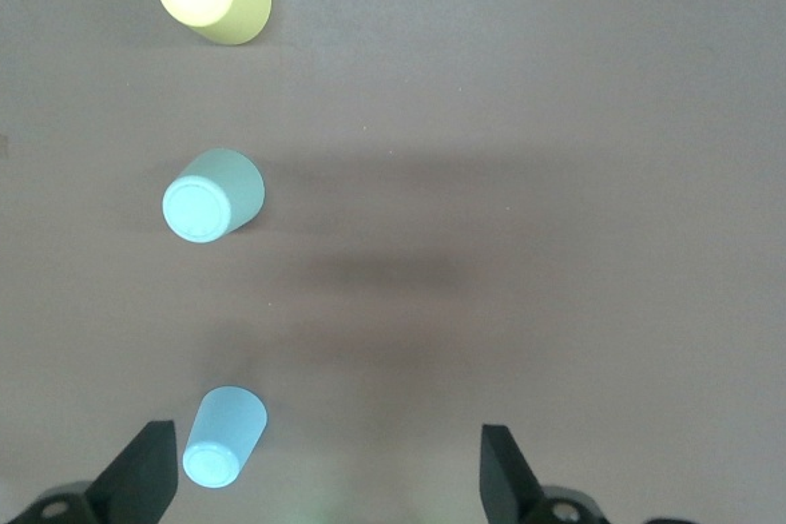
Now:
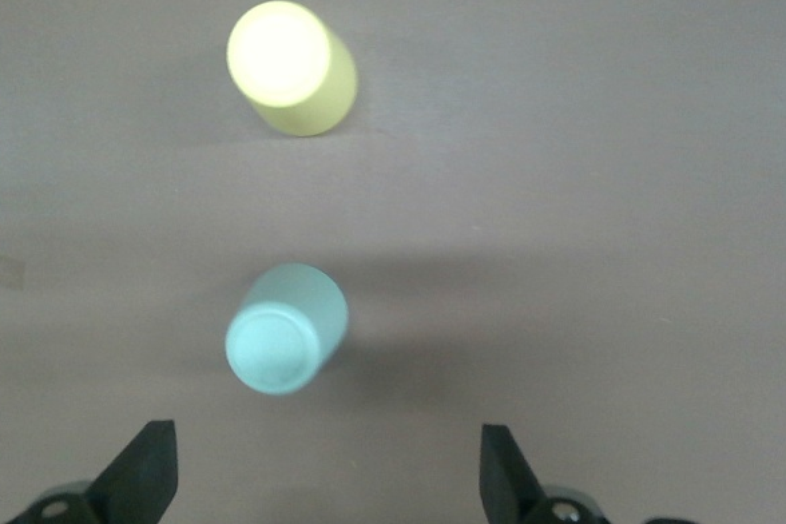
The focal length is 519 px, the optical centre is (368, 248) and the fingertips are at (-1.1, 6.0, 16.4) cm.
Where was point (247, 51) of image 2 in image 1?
out of view
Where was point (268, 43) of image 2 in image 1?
out of view
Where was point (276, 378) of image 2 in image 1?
[199, 232]
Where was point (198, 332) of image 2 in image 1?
[148, 198]
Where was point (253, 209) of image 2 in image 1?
[189, 103]
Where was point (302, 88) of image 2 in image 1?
[215, 12]
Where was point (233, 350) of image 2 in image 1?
[168, 211]
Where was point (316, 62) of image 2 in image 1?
out of view
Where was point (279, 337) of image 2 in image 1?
[201, 202]
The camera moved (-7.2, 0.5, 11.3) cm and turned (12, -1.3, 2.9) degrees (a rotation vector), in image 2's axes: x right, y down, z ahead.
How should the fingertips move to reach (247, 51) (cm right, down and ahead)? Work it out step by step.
In image 1: out of view, so can't triangulate
Depth by eye ≈ 27.7 cm
Right of the camera = (x - centre x) · depth / focal length = (247 - 368) · 27.7 / 519 = -6.5 cm
Down from the camera = (y - centre y) · depth / focal length = (51 - 248) · 27.7 / 519 = -10.5 cm
From the fingertips = (right, down, depth) - fingertips = (-6.5, -10.5, 27.7) - (-1.1, 6.0, 16.4) = (-5.4, -16.5, 11.3) cm
Between the fingers? no
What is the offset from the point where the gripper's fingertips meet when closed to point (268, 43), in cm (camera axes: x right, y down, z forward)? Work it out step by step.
In image 1: out of view, so can't triangulate
Depth by eye ≈ 27.6 cm
Right of the camera = (x - centre x) · depth / focal length = (268 - 368) · 27.6 / 519 = -5.3 cm
Down from the camera = (y - centre y) · depth / focal length = (43 - 248) · 27.6 / 519 = -10.9 cm
From the fingertips = (right, down, depth) - fingertips = (-5.3, -10.9, 27.6) - (-1.1, 6.0, 16.4) = (-4.2, -16.9, 11.2) cm
Between the fingers? no
